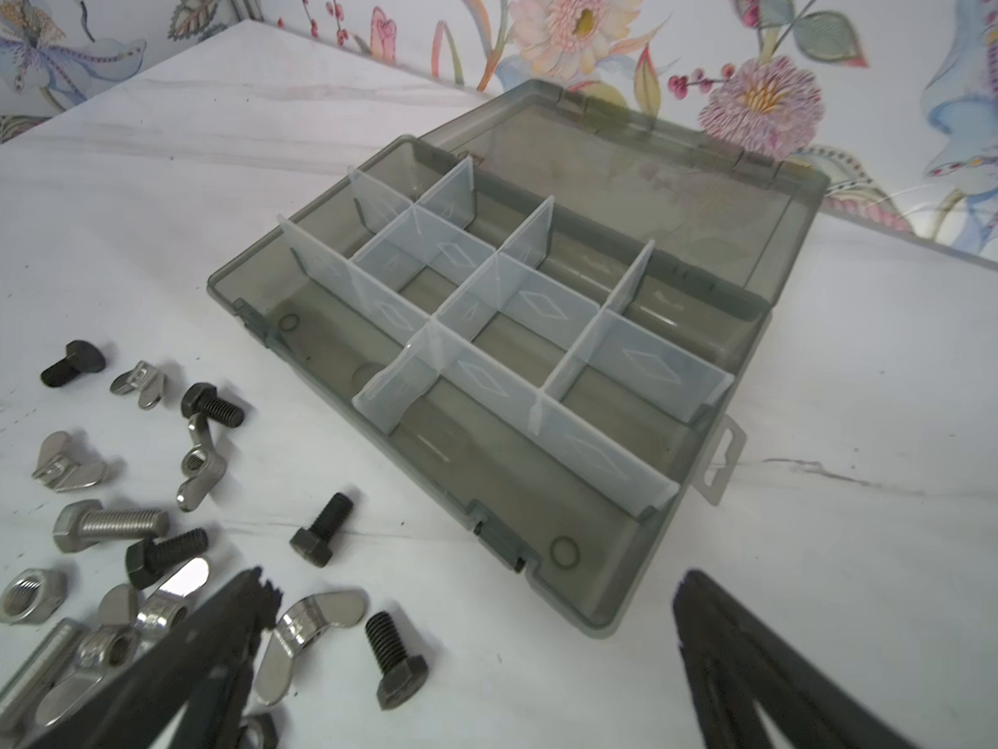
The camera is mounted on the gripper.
With y growing downward, would a filter keeping objects whose y is smaller than the y of the silver screw at (85, 523) keep the black screw at (85, 360)? yes
To slide the black screw at (85, 360) away from the centre of the photo, which side of it should I push, right or left? right
